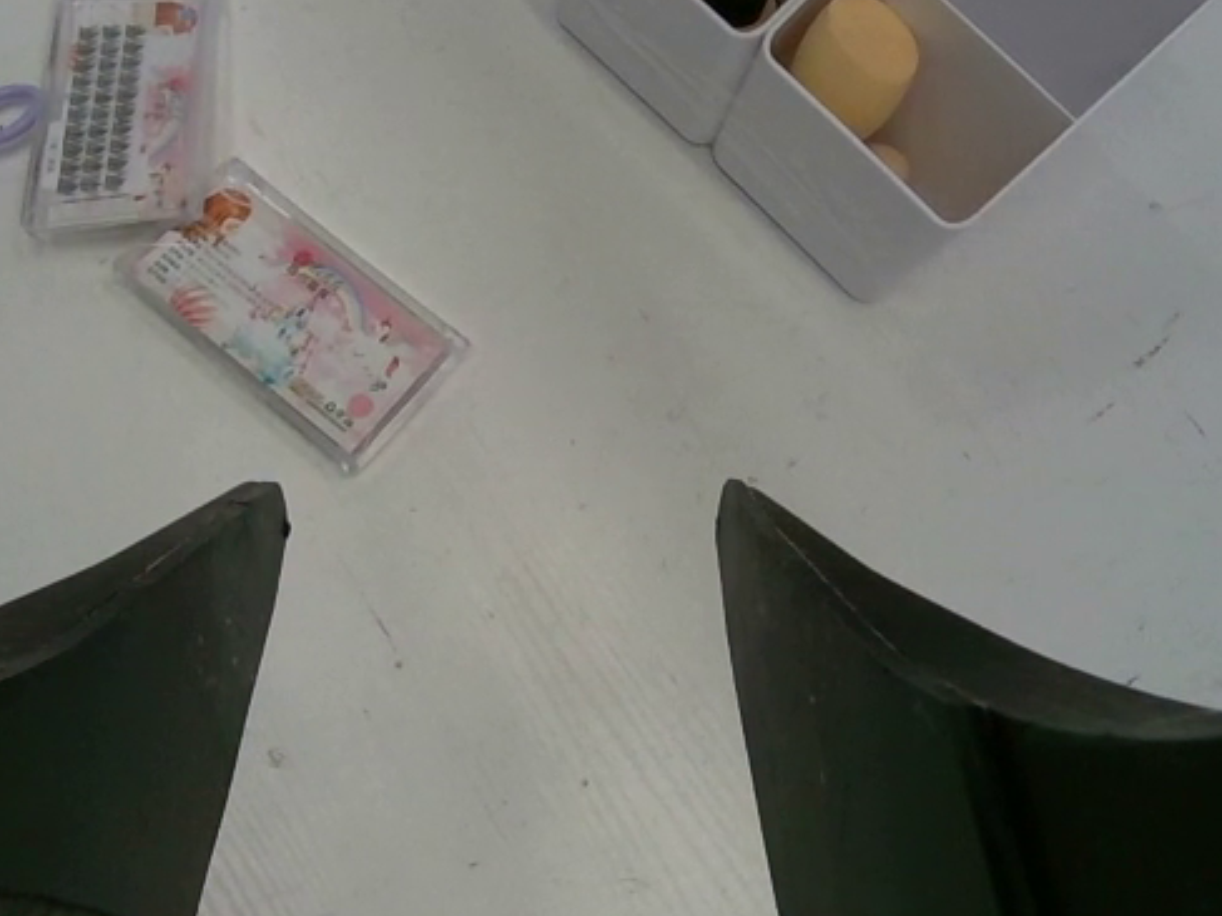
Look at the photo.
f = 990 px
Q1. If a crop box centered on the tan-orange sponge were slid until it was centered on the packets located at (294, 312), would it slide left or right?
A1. left

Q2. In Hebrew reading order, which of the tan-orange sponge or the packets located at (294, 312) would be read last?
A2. the packets

